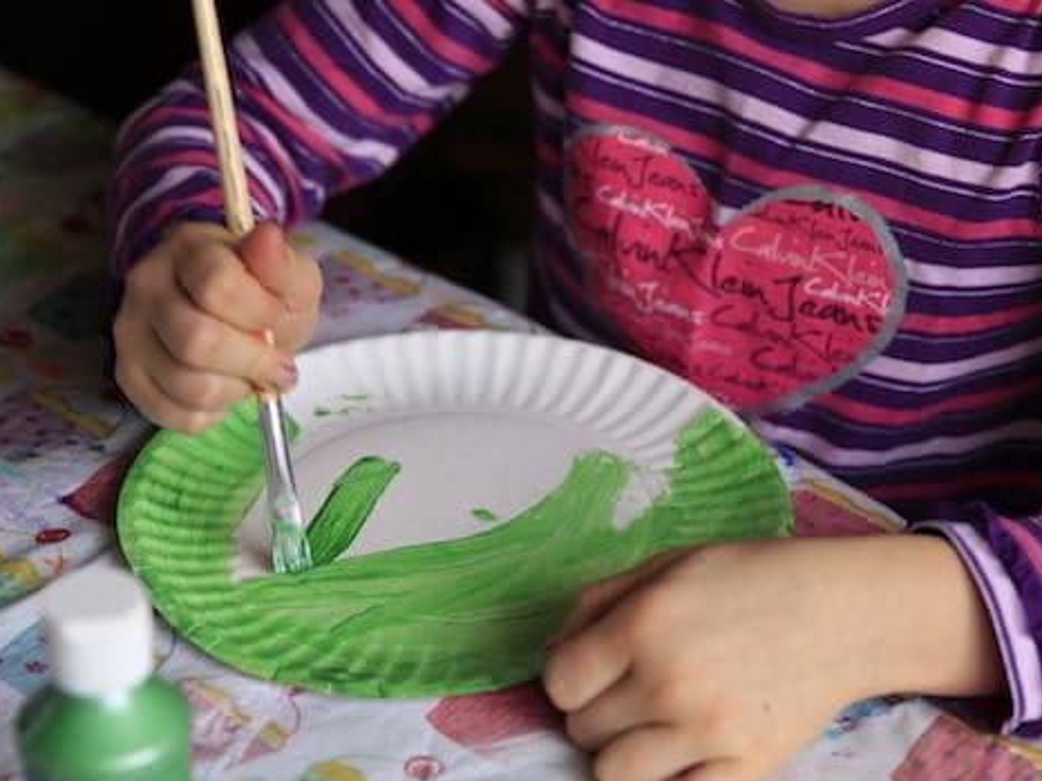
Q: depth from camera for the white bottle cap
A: ~58.8 centimetres
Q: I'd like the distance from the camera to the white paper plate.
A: ~81.1 centimetres
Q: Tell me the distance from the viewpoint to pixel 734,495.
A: ~82.1 centimetres
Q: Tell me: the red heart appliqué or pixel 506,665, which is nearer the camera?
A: pixel 506,665
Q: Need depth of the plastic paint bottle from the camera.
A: ~59.8 centimetres
